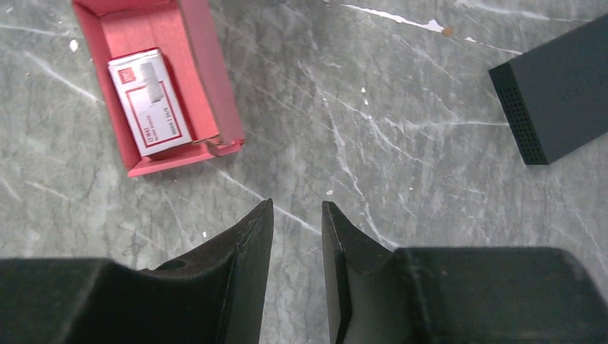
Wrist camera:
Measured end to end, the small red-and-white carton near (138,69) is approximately 7 cm.
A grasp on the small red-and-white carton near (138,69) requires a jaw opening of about 4 cm.
